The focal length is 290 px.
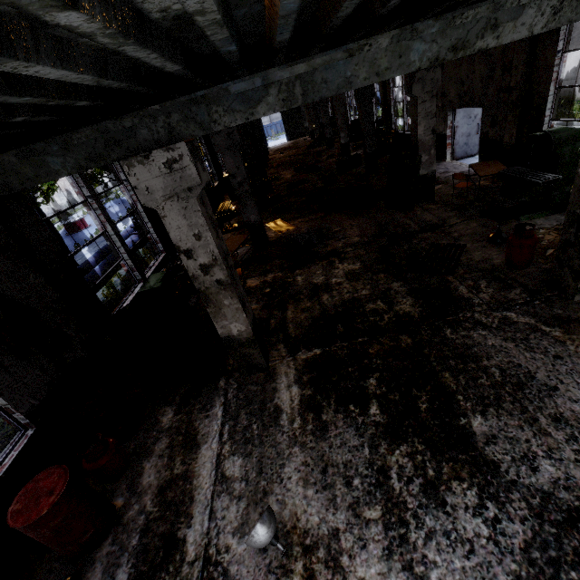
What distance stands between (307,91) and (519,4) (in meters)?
2.27

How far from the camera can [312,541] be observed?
10.4 ft

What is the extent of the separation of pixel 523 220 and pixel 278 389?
766 centimetres

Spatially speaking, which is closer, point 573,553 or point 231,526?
point 573,553

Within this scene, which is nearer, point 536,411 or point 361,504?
point 361,504

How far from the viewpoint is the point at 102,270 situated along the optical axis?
31.4ft

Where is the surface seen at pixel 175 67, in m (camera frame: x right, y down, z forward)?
(-1.03, -1.99, 2.60)

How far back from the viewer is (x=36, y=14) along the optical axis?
3.76 feet

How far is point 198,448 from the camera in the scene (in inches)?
176

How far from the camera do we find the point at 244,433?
448 cm

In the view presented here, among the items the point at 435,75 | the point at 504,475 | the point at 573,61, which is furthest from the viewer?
the point at 573,61

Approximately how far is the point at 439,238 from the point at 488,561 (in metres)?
6.89

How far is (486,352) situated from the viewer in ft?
15.1

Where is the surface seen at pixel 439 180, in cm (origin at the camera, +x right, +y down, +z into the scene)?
(606, -444, 1180)

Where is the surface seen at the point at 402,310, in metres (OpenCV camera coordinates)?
(2.29, 0.41, 5.90)

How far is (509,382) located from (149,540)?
5.17 metres

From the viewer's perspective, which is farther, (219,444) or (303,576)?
(219,444)

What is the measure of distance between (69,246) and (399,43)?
23.2 metres

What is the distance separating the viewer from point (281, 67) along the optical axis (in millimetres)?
3039

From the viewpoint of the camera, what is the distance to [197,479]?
4066 mm

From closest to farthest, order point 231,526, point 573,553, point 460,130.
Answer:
point 573,553
point 231,526
point 460,130

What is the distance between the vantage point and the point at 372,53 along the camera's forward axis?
10.1 feet

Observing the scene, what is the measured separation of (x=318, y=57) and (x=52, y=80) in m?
2.44
